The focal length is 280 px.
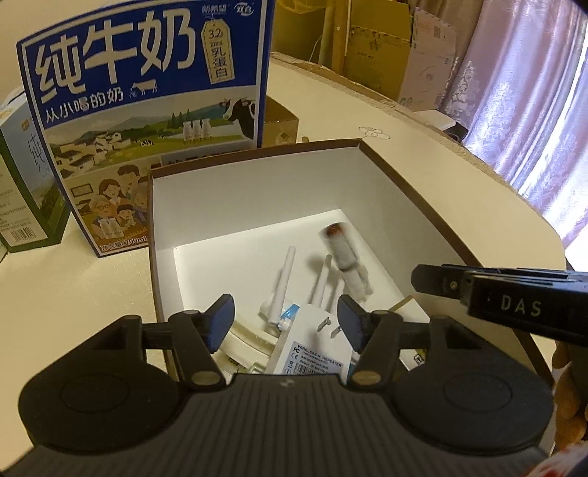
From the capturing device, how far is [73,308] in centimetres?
24.5

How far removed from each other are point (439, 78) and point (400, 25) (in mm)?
342

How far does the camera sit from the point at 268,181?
304 millimetres

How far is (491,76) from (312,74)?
1.007 metres

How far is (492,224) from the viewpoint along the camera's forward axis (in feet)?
1.392

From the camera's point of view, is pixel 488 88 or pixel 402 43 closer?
pixel 402 43

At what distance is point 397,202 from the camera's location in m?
0.279

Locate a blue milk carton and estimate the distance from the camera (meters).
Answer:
(147,110), 0.201 meters

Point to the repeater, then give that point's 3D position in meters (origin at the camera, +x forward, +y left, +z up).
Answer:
[312,352], at (0.194, -0.020, -0.091)

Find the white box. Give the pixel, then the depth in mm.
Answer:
(257, 191), 309 mm

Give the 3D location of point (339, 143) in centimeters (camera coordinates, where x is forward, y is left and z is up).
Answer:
(30.9, -6.3, 10.6)

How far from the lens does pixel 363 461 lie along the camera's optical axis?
35 millimetres

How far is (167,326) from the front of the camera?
0.089m

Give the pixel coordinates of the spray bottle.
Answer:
[344, 253]

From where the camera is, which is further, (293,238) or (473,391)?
(293,238)

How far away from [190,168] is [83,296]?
20.6 cm

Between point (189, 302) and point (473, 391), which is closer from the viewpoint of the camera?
point (473, 391)

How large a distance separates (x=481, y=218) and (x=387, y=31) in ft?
2.223

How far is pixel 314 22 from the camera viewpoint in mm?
965

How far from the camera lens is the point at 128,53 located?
157 millimetres

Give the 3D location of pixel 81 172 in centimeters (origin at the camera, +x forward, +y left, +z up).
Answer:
(21.0, 20.2, 6.0)
